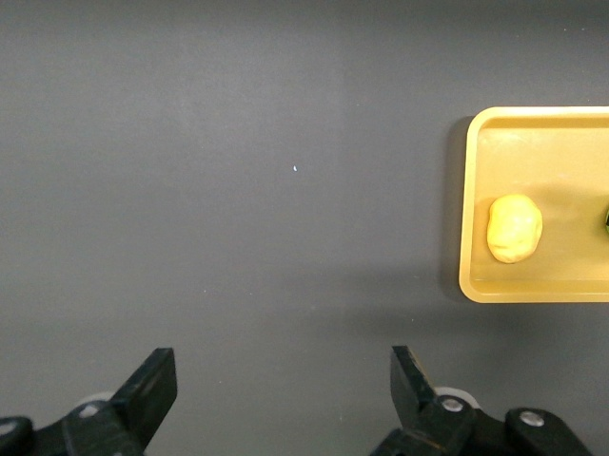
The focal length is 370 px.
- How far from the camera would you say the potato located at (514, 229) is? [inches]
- 18.3 in.
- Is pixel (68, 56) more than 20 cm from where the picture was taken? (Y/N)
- Y.
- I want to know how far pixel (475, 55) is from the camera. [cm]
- 48.4 cm.
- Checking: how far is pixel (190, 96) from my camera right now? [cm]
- 49.4 cm.
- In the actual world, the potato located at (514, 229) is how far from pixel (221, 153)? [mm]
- 397 mm.
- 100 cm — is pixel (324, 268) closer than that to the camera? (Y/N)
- Y.
